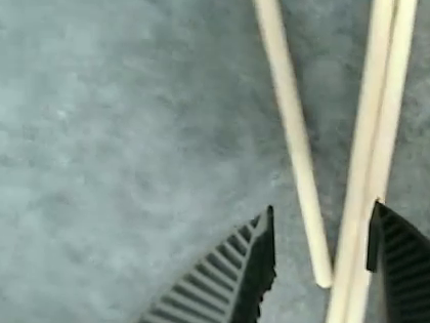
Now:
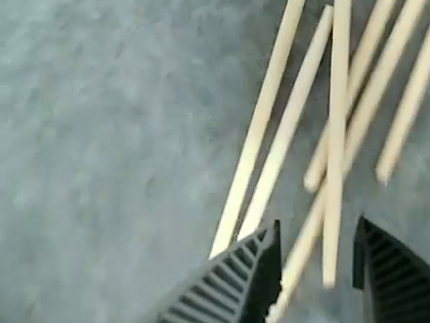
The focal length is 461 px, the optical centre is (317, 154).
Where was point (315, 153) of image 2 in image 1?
out of view
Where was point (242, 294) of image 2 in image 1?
on the gripper
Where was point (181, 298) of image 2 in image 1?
on the gripper
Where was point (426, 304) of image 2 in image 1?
on the gripper
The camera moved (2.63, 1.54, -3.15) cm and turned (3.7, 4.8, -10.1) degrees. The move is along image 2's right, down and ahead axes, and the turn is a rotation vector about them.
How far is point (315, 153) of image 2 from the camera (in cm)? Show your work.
Match in image 1: out of view, so can't triangulate
Depth ≈ 16.5 cm
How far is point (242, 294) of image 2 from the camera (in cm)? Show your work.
Match in image 1: it moves with the camera, so can't triangulate
Depth ≈ 9.4 cm
